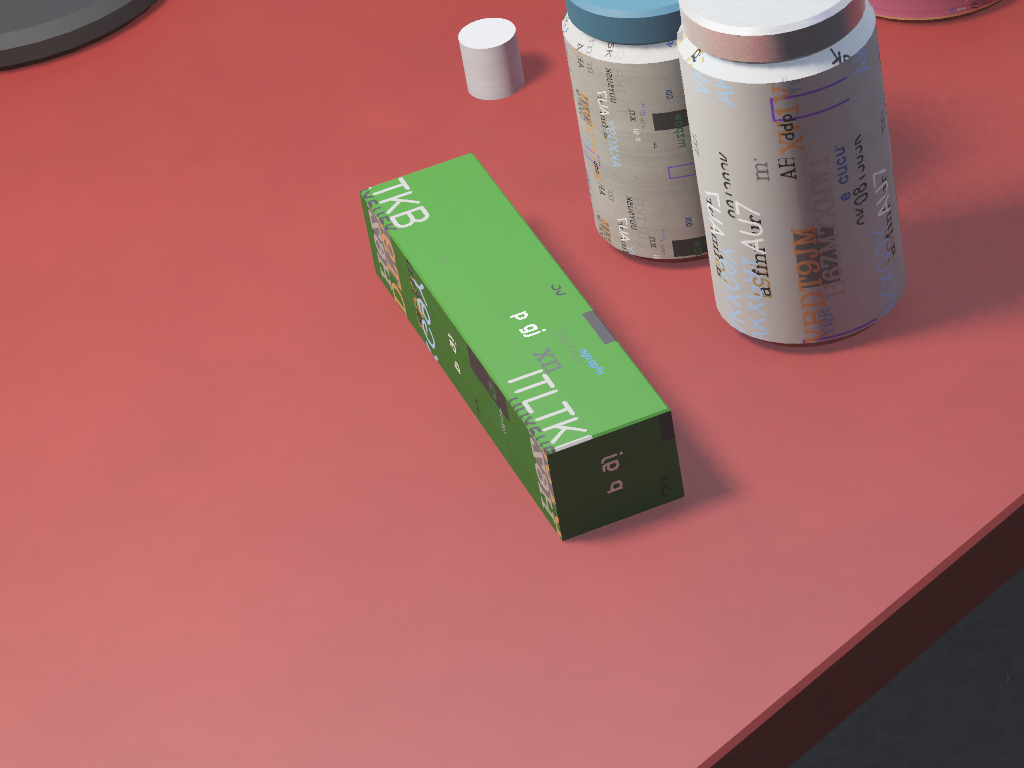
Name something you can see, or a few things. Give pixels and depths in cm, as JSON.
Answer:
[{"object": "cylinder", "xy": [491, 58], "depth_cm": 171.0}]

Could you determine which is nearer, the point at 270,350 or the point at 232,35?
the point at 270,350

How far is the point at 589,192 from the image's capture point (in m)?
1.656

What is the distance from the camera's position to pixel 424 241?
157.3 centimetres

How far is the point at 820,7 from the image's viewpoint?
1473 millimetres

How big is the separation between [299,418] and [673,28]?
0.656 feet

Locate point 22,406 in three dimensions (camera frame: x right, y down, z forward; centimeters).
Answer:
(-18.6, 0.9, 159.6)

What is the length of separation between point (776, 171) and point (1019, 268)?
4.87 inches

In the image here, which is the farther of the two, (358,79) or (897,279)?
(358,79)

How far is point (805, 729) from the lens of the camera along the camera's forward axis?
55.41 inches

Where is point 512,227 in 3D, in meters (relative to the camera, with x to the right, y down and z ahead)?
(0.000, -0.058, 1.572)

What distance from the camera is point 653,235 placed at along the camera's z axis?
159.4cm

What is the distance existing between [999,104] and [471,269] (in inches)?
9.61

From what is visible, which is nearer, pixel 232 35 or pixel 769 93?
pixel 769 93

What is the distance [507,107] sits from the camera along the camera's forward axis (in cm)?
171.5

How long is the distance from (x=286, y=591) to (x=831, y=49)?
0.270 m

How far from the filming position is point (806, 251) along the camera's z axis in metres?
1.518

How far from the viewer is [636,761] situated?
1379mm
